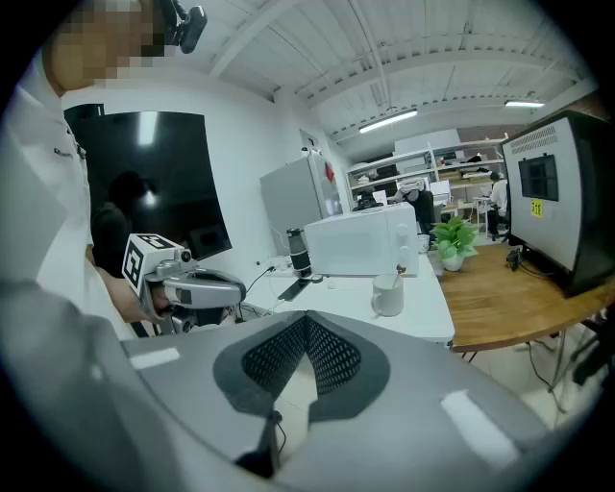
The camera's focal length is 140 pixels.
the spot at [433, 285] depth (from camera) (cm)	38.2
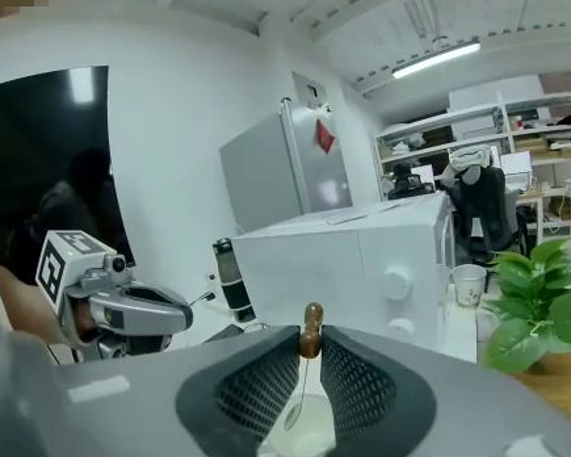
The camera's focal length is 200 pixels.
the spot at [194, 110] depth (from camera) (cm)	108.6
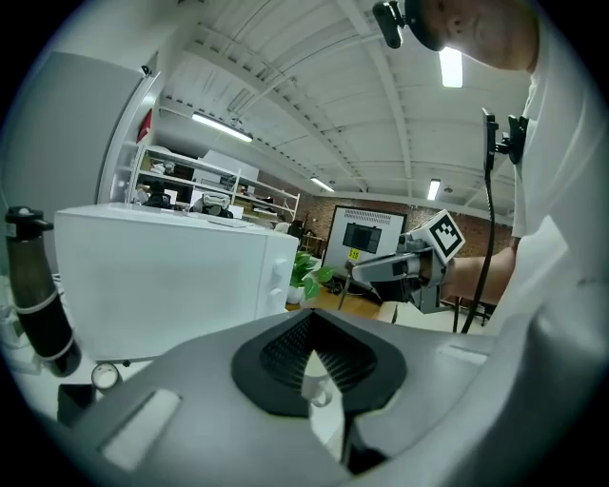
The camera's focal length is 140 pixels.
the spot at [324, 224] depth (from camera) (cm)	510.9
